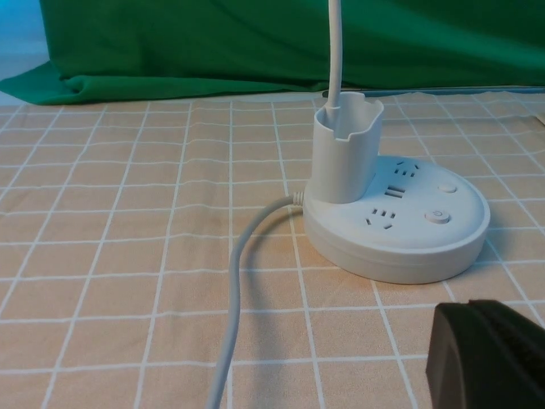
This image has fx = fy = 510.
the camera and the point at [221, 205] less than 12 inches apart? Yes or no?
No.
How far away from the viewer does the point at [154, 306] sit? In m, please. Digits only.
0.329
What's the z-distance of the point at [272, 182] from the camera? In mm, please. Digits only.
457
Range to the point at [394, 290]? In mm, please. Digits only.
340
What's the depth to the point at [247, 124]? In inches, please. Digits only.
21.8
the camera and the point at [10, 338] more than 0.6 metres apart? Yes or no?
No.
